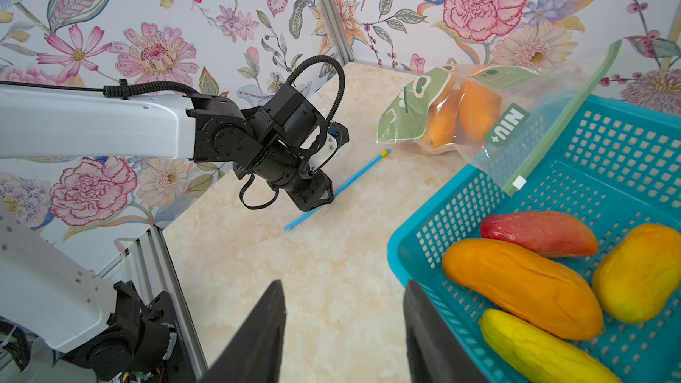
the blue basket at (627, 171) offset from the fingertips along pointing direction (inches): 9.1
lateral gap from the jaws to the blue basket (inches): right: 14.5
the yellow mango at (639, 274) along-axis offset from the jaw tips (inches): 4.7
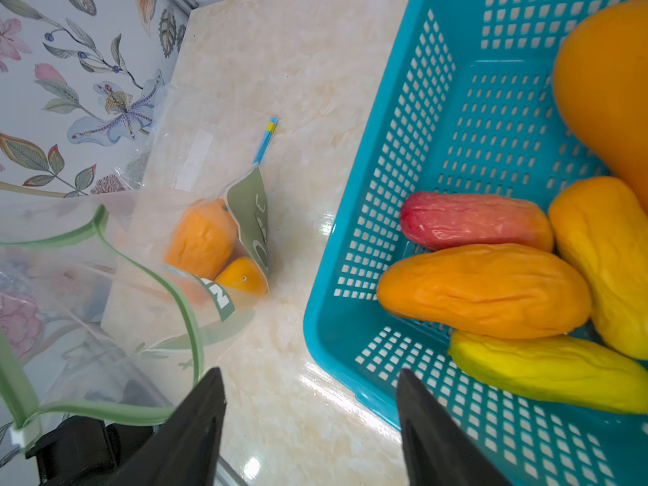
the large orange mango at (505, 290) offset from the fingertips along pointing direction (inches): 3.7
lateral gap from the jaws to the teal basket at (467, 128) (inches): right: 6.1
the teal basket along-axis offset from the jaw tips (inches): 9.2
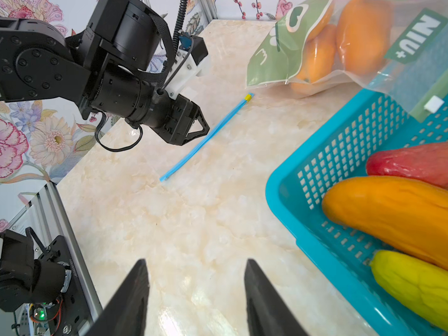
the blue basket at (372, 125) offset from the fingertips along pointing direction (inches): 7.4
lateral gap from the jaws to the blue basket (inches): right: 8.4
